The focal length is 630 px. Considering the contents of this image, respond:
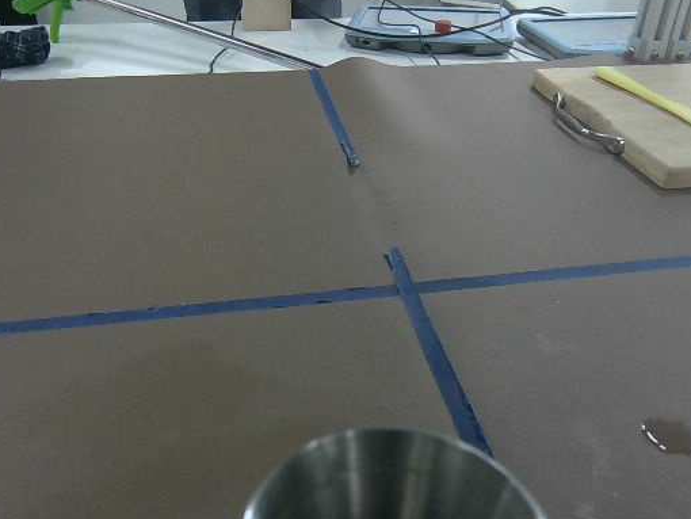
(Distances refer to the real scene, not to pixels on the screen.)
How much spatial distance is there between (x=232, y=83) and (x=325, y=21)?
2.385 feet

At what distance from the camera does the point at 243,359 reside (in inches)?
11.74

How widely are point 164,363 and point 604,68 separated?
514 millimetres

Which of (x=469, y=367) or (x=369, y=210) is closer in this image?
(x=469, y=367)

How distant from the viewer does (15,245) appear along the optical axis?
1.246ft

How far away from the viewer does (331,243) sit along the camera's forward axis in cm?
38.5

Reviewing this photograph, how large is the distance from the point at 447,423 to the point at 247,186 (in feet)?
0.804

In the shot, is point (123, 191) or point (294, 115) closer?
point (123, 191)

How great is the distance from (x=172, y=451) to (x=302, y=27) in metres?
1.122

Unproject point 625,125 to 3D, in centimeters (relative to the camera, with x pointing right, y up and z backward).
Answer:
(22.6, 10.8, -50.6)

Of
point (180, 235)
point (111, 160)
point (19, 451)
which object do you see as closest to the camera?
point (19, 451)

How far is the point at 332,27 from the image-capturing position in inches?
49.06

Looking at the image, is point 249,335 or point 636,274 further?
point 636,274

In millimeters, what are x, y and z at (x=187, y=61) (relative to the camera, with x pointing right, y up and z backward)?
(-259, 324, -1040)

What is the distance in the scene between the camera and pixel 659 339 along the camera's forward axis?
12.32 inches

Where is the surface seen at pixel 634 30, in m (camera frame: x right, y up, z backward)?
(0.322, 0.255, -0.699)

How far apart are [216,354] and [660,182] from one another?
13.31 inches

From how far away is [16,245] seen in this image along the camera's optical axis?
0.380m

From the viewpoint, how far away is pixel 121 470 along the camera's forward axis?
0.246 metres

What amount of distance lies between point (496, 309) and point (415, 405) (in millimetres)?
85

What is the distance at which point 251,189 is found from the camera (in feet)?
1.454

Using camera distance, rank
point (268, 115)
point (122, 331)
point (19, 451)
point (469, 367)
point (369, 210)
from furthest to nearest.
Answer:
point (268, 115)
point (369, 210)
point (122, 331)
point (469, 367)
point (19, 451)

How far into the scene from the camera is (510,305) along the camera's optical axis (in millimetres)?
335
